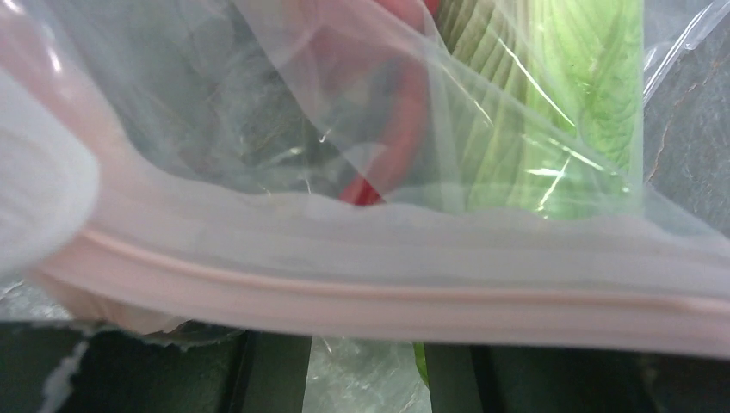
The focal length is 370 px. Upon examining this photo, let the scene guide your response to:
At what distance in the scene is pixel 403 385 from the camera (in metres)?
0.173

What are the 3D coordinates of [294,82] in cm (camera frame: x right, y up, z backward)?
(-3.2, 5.2, -15.5)

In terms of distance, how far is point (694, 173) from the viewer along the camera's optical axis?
295mm

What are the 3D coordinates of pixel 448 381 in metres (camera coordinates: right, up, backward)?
(0.018, -0.041, -0.088)

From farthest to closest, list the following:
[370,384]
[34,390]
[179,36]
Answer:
[370,384], [179,36], [34,390]

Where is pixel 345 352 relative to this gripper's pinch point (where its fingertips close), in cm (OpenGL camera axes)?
(-0.9, -4.4, -1.0)

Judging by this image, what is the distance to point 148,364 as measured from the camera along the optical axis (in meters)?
0.040

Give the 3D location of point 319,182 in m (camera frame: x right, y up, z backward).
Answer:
(-0.021, 0.010, -0.151)

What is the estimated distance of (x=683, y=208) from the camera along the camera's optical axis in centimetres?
28.8

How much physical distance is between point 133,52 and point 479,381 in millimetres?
159

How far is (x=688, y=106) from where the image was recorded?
0.290 meters

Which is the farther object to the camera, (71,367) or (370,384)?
(370,384)

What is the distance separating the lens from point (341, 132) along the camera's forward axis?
152 mm

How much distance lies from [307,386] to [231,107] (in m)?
0.118

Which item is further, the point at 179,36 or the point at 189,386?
the point at 179,36

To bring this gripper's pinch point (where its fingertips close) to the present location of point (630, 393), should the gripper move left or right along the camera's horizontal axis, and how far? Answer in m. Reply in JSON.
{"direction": "right", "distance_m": 0.025}

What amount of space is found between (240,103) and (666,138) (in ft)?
0.990

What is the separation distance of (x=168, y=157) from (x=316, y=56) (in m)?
0.071

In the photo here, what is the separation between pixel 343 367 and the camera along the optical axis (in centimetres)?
15.9

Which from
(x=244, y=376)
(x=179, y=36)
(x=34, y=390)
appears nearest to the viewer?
(x=34, y=390)

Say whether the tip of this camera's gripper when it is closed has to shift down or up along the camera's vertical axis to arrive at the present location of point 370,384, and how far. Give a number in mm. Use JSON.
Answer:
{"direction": "down", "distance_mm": 60}

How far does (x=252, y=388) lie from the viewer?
0.065 m

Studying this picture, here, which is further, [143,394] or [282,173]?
[282,173]

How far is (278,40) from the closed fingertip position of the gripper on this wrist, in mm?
94

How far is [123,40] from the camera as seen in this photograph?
13.7cm

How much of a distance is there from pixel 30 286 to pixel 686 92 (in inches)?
16.08

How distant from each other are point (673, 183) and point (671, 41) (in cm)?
10.7
